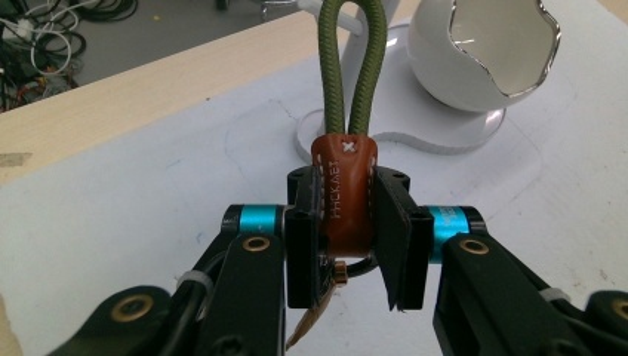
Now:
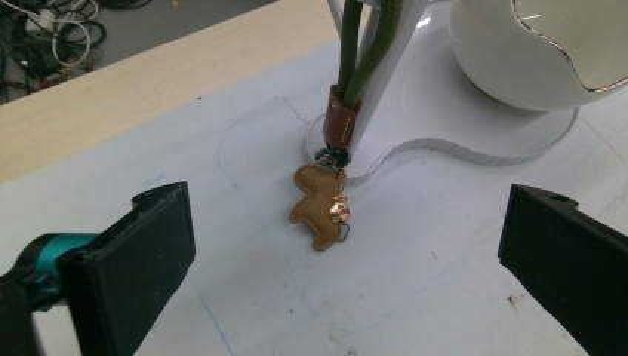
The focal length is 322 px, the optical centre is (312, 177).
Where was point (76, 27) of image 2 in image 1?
[55, 37]
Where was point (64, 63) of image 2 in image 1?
[43, 71]
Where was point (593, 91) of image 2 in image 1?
[508, 96]
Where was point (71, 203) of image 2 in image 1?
[104, 182]
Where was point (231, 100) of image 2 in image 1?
[234, 101]
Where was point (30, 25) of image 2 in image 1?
[7, 34]
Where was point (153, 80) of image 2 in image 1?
[165, 84]
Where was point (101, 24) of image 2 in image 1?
[81, 35]
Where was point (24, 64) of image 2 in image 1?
[2, 72]
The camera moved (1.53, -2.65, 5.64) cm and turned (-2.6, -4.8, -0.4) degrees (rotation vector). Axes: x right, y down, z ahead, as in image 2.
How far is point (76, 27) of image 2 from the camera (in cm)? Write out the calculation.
Same point in image 1: (55, 37)
Lens distortion: small
Corrected for the turn = (55, 37) rotated by (2.6, 4.8, 0.4) degrees = (93, 27)
Shift in x = 93 - 76 = 17 px
Pixels from centre = 93 - 312 = -219 px
Depth = (focal length × move right - pixels from centre × move ahead) / shift = (322 × 1.53 - (-219) × 5.64) / 17 = (492.66 - (-1235.16)) / 17 = 1727.82 / 17 = 101.6 cm
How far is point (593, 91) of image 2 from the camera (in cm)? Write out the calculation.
Same point in image 1: (508, 96)
Lens distortion: small
Corrected for the turn = (508, 96) rotated by (2.6, 4.8, 0.4) degrees = (551, 77)
Shift in x = 551 - 593 = -42 px
Pixels from centre = 551 - 312 = 239 px
Depth = (focal length × move right - pixels from centre × move ahead) / shift = (322 × 1.53 - 239 × 5.64) / (-42) = (492.66 - 1347.96) / (-42) = -855.3 / (-42) = 20.4 cm
